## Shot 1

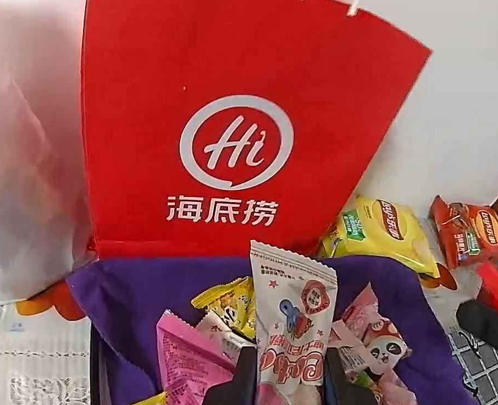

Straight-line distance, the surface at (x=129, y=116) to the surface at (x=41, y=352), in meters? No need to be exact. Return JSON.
{"value_m": 0.21}
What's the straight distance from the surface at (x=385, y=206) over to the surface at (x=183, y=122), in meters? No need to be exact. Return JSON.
{"value_m": 0.32}
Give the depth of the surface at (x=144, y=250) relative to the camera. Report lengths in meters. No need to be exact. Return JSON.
{"value_m": 0.30}
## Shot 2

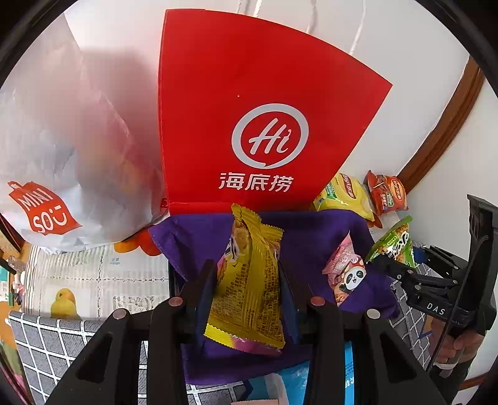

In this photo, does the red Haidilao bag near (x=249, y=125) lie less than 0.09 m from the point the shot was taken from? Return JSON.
{"value": false}
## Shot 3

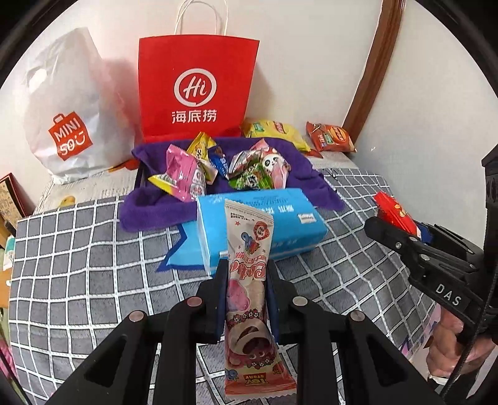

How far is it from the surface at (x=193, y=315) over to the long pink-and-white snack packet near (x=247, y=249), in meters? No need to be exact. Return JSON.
{"value_m": 0.05}
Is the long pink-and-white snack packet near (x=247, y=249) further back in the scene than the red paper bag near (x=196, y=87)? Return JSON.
{"value": false}
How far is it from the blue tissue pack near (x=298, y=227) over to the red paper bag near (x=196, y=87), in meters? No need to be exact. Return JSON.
{"value_m": 0.32}
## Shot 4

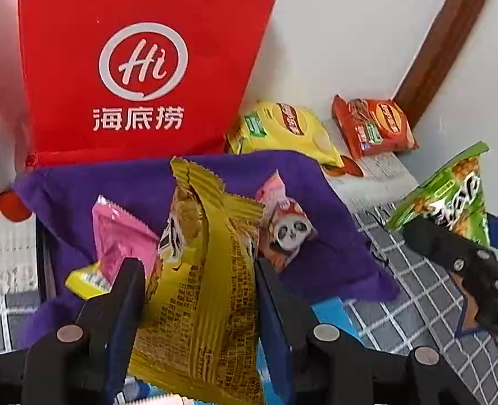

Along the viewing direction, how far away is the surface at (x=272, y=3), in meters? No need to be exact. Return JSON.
{"value_m": 0.28}
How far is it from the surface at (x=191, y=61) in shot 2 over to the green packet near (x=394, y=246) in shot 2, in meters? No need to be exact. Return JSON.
{"value_m": 0.25}
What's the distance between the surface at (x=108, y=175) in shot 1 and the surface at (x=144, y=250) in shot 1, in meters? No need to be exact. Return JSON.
{"value_m": 0.09}
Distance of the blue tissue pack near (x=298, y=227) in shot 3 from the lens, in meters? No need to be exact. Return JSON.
{"value_m": 0.23}
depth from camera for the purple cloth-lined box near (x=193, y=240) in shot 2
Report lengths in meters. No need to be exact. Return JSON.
{"value_m": 0.25}
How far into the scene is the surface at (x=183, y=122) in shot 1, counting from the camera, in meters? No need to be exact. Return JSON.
{"value_m": 0.23}
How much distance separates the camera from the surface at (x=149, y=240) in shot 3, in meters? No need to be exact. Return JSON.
{"value_m": 0.24}
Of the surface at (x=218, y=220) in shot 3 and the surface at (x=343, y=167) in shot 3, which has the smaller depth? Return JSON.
{"value": "surface at (x=218, y=220) in shot 3"}
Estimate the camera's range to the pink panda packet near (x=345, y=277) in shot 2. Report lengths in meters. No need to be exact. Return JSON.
{"value_m": 0.24}
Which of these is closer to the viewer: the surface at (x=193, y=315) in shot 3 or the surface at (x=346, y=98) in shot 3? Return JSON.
{"value": "surface at (x=193, y=315) in shot 3"}
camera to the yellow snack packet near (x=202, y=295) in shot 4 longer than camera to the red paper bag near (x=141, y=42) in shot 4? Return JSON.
{"value": false}
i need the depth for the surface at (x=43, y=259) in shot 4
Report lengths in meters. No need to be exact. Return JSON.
{"value_m": 0.27}
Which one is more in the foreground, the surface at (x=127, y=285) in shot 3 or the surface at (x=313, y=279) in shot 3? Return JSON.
{"value": "surface at (x=127, y=285) in shot 3"}
